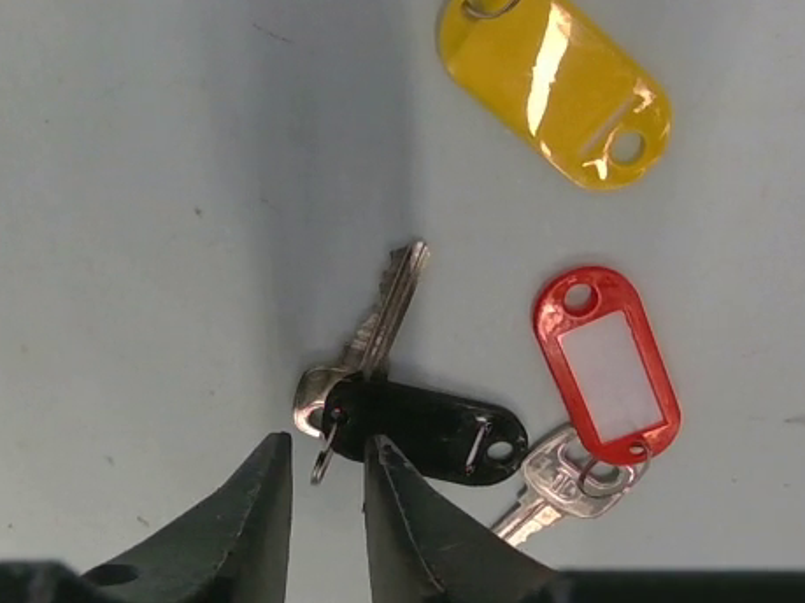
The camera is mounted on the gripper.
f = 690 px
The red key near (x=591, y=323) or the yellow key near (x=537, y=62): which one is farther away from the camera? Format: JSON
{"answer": "red key"}
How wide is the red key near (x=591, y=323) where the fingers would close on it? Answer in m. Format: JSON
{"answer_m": 0.022}
